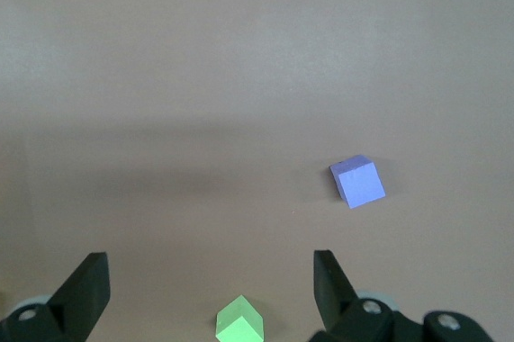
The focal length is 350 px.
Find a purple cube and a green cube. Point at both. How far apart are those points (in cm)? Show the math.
Purple cube: at (360, 186), depth: about 54.0 cm
Green cube: at (239, 323), depth: about 57.6 cm
Gap across the image: about 30.0 cm
Depth gap = 57.6 - 54.0 = 3.6 cm
Straight-line distance = sqrt(gap across the image^2 + depth gap^2) = sqrt(30.0^2 + 3.6^2) = 30.2 cm
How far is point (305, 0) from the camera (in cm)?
56.7
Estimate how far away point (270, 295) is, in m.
0.63
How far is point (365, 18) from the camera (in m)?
0.56
